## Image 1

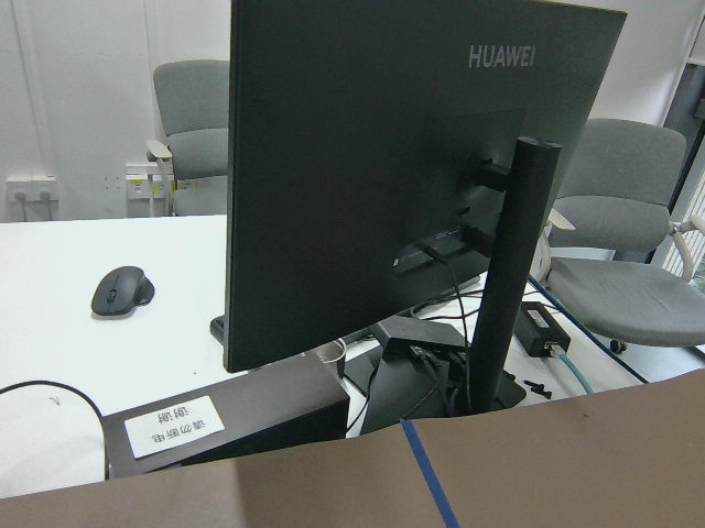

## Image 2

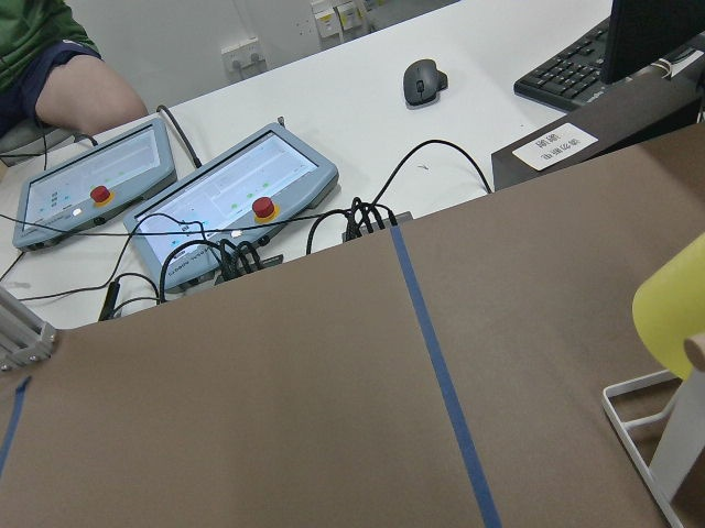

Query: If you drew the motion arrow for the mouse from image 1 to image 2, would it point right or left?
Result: right
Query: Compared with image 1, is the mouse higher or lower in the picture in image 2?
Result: higher
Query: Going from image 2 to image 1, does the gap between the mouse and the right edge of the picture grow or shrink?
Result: grow
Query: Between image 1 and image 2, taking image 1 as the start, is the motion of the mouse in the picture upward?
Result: yes
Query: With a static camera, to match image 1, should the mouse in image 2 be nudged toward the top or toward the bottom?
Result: toward the bottom
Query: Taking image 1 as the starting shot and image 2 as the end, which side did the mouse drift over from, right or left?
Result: left
